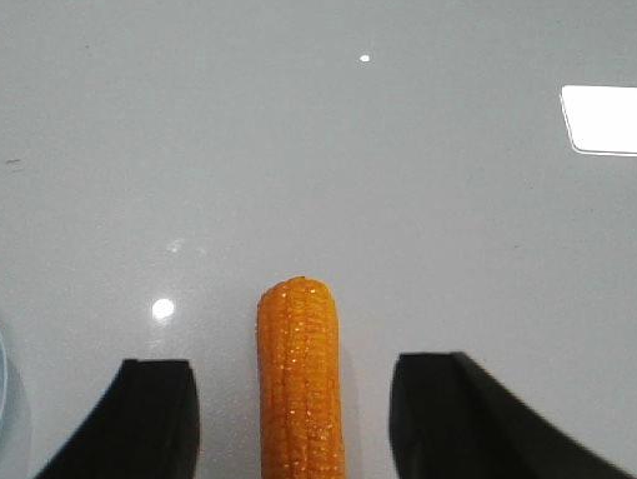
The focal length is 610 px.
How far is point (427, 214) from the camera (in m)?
0.411
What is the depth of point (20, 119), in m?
0.474
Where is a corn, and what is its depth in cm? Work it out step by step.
Location: (297, 317)
Opposite edges: (262, 415), (340, 411)
Size in pixels = sqrt((340 - 262)**2 + (415 - 411)**2) = 78 px
Physical size ~ 3.8 cm
Depth = focal length * physical size / size in pixels = 610 * 3.8 / 78 = 29.7 cm
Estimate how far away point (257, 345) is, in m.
0.324
